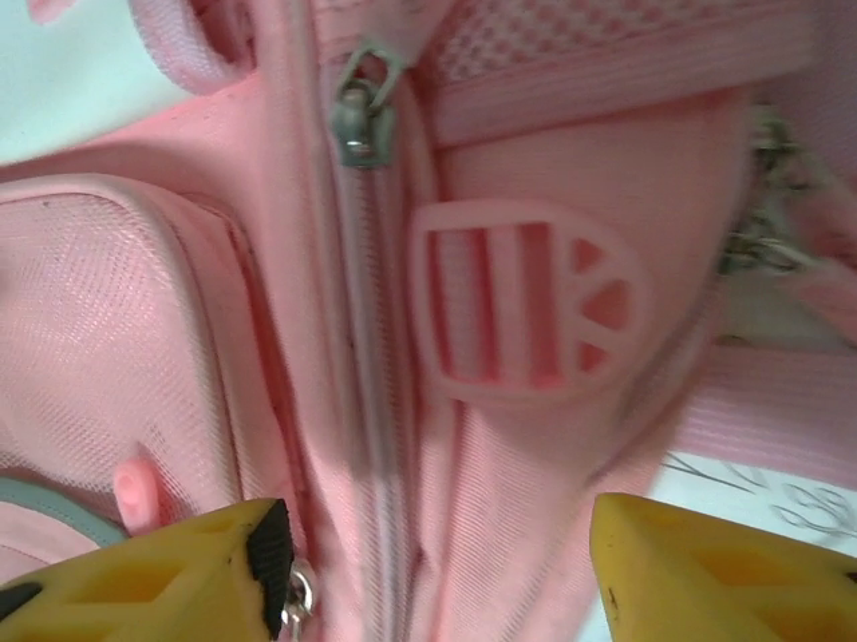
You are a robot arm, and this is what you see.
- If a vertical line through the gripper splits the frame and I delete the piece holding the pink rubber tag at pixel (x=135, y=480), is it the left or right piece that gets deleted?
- left
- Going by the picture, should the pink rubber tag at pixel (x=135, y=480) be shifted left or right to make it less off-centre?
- right
